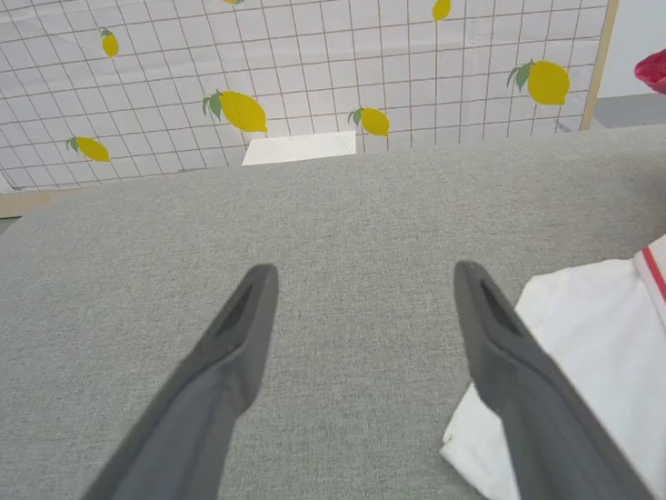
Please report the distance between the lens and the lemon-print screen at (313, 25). That's 768 mm.
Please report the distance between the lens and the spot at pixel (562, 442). That's 61 mm.
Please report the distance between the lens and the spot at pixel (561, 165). That's 330 mm.
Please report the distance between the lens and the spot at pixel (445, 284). That's 248 mm.
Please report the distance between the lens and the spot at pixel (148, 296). That's 281 mm.
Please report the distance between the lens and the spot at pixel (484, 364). That's 83 mm.
